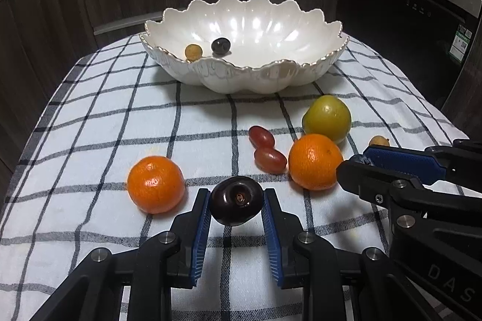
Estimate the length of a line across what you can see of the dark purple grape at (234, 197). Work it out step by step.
Physical size ≈ 2.3 cm
Endpoints: (225, 179), (246, 221)
Size in the image = √((246 − 225)² + (221 − 179)²) = 47 px
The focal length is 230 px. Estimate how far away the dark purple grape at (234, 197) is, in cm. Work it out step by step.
Depth = focal length × physical size / size in the image = 230 × 2.3 / 47 = 11.3 cm
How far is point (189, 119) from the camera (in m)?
0.238
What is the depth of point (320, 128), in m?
0.185
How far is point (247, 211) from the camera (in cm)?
10.3
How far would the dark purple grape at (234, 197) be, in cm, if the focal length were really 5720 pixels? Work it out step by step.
Depth = focal length × physical size / size in the image = 5720 × 2.3 / 47 = 279.9 cm
